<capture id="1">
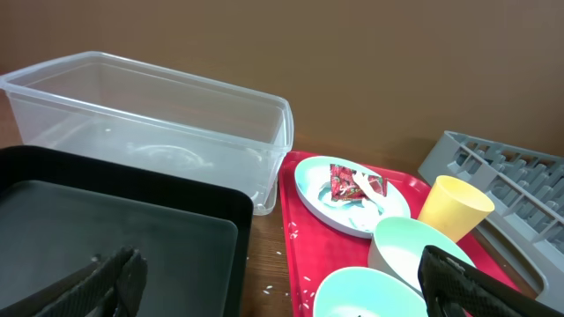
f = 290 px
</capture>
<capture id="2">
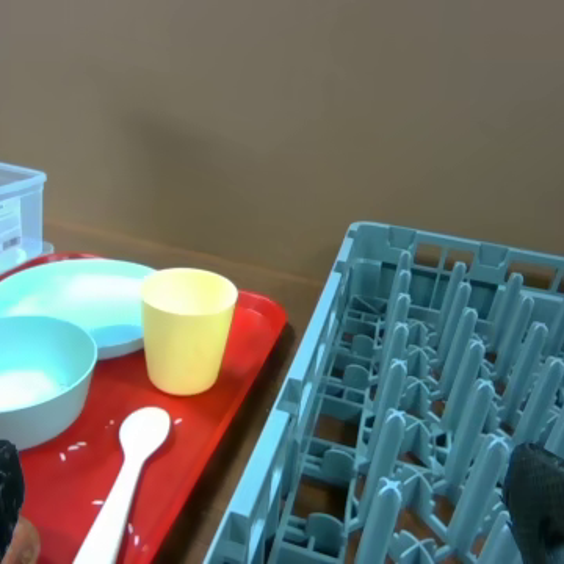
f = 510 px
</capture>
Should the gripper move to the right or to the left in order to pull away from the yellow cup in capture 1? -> Left.
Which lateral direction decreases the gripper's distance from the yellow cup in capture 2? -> Left.
